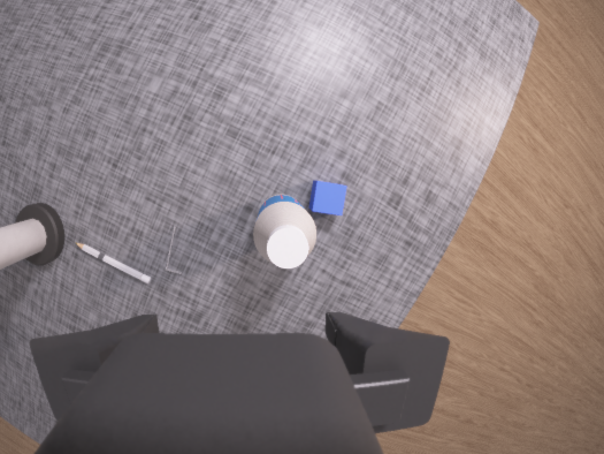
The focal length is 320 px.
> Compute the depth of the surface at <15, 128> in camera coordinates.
Close to 33.1 centimetres.
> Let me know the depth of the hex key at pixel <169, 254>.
38.5 centimetres, roughly.
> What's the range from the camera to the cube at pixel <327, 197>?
About 36.0 centimetres from the camera.
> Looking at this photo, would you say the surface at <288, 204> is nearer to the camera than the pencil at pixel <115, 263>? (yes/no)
Yes.
